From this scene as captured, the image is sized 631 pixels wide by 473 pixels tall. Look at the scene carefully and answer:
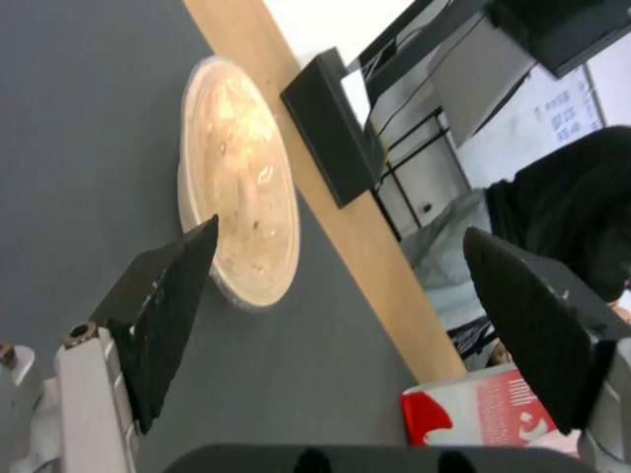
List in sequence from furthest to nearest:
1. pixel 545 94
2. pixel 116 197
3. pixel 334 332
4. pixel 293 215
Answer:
pixel 545 94 > pixel 334 332 > pixel 293 215 > pixel 116 197

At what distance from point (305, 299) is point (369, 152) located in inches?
10.27

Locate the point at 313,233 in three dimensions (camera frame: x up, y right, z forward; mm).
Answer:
(6, -1, 517)

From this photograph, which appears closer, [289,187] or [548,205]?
[289,187]

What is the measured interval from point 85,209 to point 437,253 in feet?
4.31

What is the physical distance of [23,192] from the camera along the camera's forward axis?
0.749 ft

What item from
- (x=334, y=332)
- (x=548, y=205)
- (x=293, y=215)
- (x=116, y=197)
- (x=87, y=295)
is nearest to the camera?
(x=87, y=295)

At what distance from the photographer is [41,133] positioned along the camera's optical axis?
249 millimetres

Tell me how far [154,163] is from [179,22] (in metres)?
0.19

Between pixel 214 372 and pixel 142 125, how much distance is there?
7.90 inches

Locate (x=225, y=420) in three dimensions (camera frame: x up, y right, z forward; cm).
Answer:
(-12.7, -8.3, 29.4)

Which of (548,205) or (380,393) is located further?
(548,205)

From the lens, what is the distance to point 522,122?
239.3cm

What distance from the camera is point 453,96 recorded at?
1.74 m

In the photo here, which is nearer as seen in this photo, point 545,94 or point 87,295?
point 87,295

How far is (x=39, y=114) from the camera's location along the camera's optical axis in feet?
0.83

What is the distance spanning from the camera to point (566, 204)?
1.12 metres

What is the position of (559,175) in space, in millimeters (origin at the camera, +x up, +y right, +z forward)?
(175, 906, 1169)

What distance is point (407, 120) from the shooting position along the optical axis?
2845 millimetres

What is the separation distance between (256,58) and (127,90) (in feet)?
0.92

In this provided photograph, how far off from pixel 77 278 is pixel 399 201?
2875 mm

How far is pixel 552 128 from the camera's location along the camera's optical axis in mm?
2320

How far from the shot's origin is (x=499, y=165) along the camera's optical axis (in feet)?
8.23
